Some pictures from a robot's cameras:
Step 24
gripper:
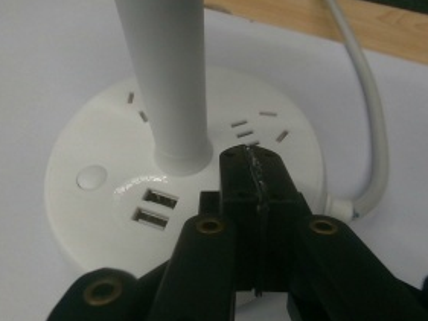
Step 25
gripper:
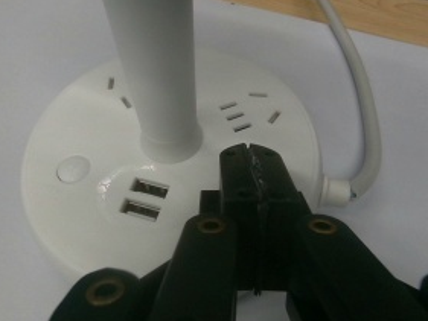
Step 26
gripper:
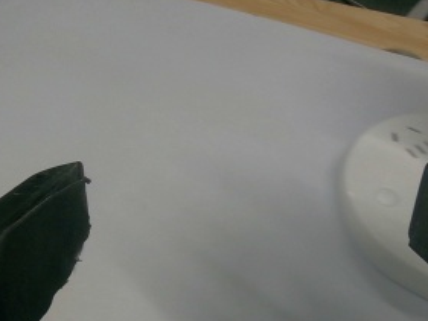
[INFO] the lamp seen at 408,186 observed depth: 18.2 centimetres.
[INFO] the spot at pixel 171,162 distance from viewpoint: 25.6 centimetres.
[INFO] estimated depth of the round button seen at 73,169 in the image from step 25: 12.3 centimetres.
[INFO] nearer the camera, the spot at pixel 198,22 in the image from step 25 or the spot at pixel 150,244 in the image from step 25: The spot at pixel 150,244 in the image from step 25.
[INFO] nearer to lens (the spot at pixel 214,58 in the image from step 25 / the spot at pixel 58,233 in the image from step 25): The spot at pixel 58,233 in the image from step 25.
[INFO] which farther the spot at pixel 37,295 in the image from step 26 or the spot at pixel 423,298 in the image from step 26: The spot at pixel 423,298 in the image from step 26.
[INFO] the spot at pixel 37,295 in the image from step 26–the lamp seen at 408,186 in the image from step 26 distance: 18.5 centimetres.
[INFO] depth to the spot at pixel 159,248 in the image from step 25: 10.7 centimetres.
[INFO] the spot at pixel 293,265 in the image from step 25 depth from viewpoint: 7.5 centimetres.
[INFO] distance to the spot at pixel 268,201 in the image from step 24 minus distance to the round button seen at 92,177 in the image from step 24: -5.4 centimetres.
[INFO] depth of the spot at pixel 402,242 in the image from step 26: 16.4 centimetres.
